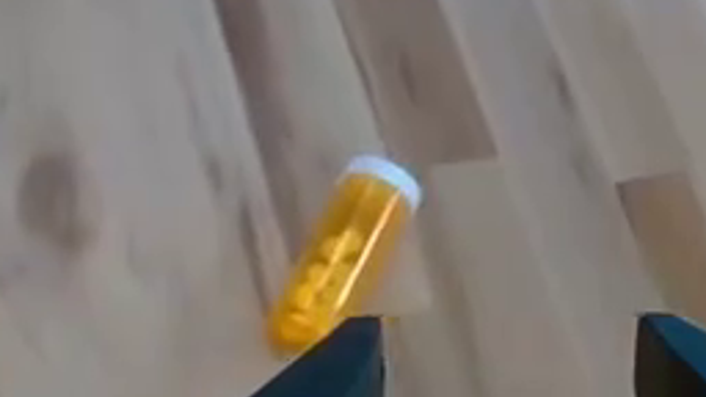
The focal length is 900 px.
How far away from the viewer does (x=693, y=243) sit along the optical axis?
0.34 metres

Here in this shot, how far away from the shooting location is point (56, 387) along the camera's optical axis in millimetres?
251

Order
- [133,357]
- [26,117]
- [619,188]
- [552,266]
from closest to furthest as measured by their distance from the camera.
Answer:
[133,357] → [26,117] → [552,266] → [619,188]

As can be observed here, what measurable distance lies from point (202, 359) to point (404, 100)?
11.9cm

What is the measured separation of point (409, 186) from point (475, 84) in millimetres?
72

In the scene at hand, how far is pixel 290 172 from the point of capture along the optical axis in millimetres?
300

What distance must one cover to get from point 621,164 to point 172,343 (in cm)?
18.5

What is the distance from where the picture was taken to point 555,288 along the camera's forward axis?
311 mm

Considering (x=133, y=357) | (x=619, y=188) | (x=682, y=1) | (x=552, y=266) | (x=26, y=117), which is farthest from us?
(x=682, y=1)

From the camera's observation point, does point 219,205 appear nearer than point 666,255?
Yes

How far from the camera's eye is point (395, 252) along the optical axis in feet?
0.98

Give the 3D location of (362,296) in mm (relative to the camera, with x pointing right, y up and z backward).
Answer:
(4, -31, -286)

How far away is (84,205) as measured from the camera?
27.5cm

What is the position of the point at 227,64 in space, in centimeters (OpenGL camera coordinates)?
(-4.2, 4.6, -31.1)

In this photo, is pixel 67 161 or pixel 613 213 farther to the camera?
pixel 613 213

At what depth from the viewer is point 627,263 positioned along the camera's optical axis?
0.32 m

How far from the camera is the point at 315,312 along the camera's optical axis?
270 mm

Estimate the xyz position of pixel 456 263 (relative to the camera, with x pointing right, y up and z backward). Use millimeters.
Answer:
(36, -22, -304)

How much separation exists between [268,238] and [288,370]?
199 mm

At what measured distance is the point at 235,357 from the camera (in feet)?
0.88

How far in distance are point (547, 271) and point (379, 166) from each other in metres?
0.08

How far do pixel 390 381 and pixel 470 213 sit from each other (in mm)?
69

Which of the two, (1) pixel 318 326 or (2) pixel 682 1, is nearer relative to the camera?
(1) pixel 318 326
